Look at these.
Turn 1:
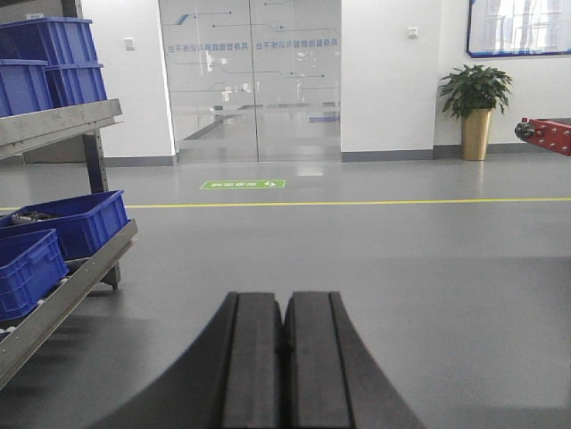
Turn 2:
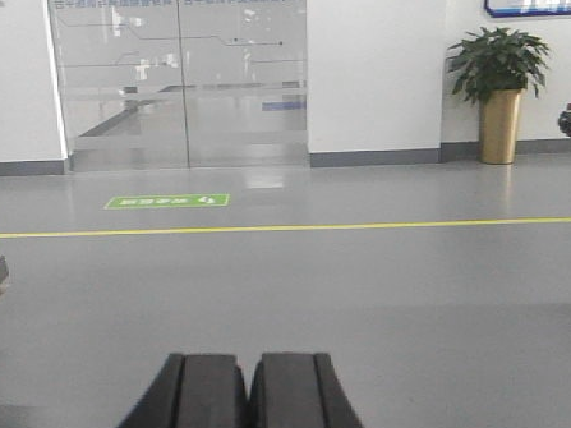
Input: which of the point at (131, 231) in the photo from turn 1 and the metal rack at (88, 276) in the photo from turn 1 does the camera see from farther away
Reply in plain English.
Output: The point at (131, 231) in the photo from turn 1 is the more distant one.
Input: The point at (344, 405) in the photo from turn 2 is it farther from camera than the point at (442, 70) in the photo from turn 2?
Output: Nope
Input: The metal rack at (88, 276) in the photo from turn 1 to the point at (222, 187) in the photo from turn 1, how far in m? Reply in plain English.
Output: I get 2.3 m.
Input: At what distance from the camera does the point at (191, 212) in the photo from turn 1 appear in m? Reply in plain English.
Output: The camera is 3.2 m from the point at (191, 212) in the photo from turn 1.
